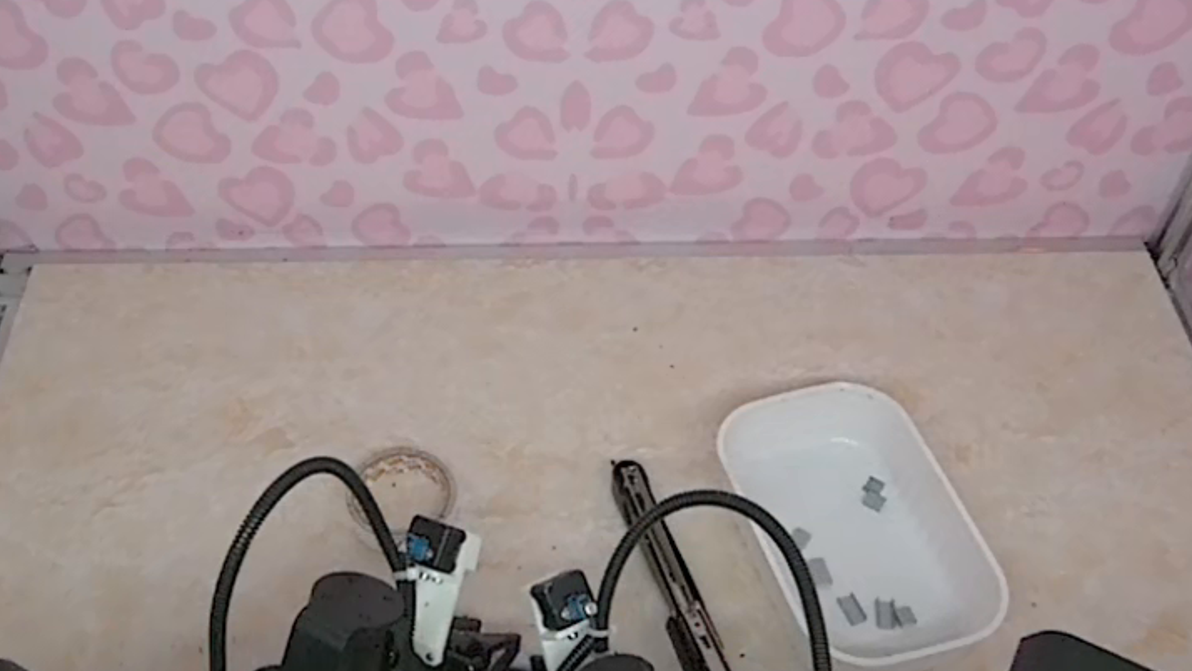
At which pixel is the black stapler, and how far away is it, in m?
(702, 655), 0.933 m
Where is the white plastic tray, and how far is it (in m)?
(899, 563), 1.008 m
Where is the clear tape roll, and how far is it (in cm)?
(398, 478), 106.5 cm
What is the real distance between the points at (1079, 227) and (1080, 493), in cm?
33.2
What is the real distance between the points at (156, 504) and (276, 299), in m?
0.252
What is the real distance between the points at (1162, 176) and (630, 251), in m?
0.517
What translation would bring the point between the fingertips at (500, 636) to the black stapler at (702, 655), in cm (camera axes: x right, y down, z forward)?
15.1, 1.6, 0.9
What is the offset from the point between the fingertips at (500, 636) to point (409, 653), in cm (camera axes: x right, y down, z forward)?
-5.9, -1.0, -9.5
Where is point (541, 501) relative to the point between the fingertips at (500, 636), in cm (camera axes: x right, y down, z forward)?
3.4, -8.6, 12.9
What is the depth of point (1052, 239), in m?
1.263
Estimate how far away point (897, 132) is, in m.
1.169
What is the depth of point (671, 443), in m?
1.097
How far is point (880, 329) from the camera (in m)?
1.178
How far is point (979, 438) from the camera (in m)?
1.092
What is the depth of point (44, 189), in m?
1.216
